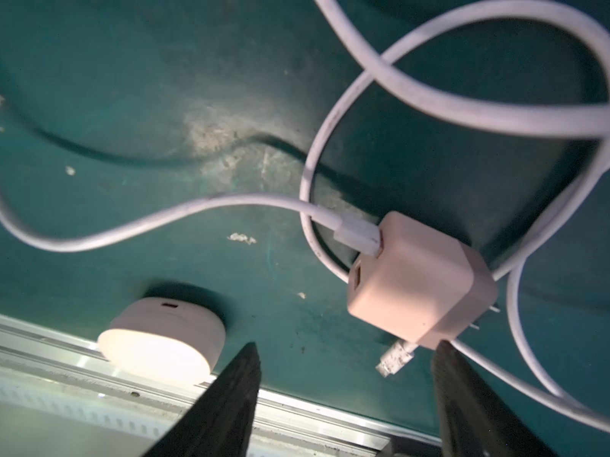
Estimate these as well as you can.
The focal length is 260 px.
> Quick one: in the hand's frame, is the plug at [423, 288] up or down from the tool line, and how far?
0.025m up
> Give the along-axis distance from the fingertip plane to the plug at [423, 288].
0.008m
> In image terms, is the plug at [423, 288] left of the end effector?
No
